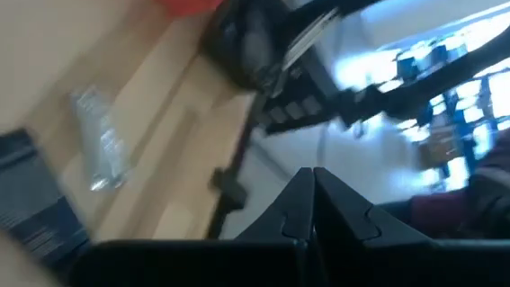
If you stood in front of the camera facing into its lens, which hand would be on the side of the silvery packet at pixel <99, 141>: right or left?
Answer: right
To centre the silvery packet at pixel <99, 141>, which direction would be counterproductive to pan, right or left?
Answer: right
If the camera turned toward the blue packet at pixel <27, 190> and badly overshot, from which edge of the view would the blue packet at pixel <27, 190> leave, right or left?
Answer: right
